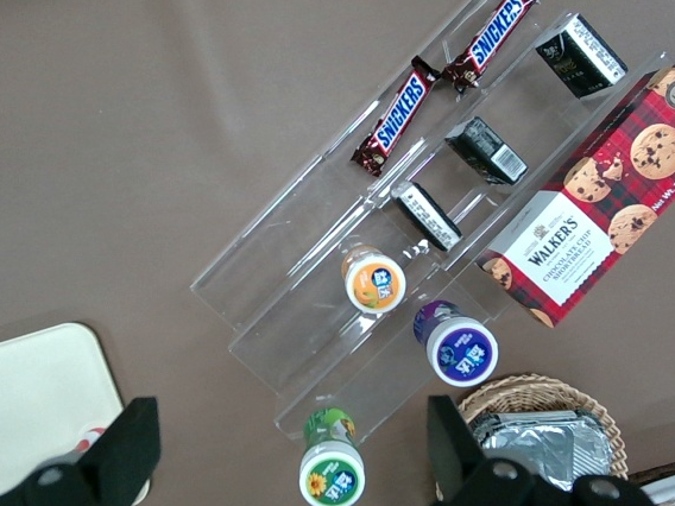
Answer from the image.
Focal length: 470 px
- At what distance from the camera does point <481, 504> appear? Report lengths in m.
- 0.093 metres
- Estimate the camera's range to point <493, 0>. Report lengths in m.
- 0.541 metres
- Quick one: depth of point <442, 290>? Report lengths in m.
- 0.545 metres
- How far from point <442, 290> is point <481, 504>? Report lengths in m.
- 0.462 metres
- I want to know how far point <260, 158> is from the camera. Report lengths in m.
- 0.555 metres
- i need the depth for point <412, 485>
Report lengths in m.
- 0.623 metres
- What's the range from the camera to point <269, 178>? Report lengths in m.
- 0.559 metres
